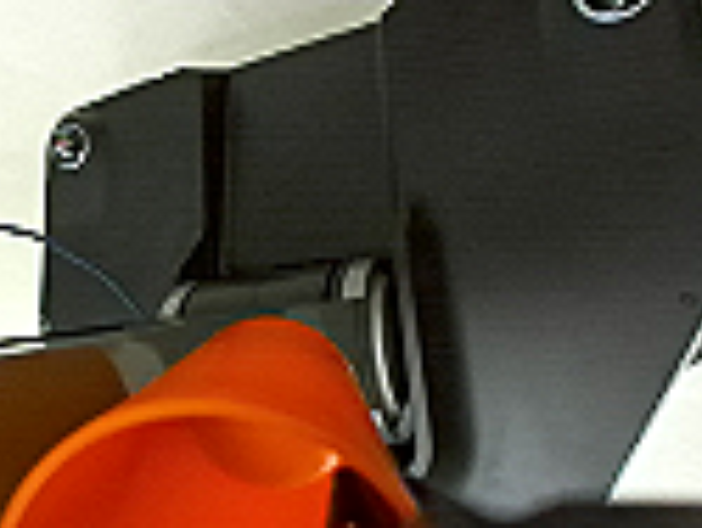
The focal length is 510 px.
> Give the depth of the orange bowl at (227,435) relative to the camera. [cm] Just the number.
16.4
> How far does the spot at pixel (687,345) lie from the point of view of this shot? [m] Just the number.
0.349
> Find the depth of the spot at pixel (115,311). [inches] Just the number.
20.0
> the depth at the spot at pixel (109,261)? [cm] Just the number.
51.9
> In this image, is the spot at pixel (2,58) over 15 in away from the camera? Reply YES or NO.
YES
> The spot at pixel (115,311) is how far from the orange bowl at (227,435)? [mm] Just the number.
400
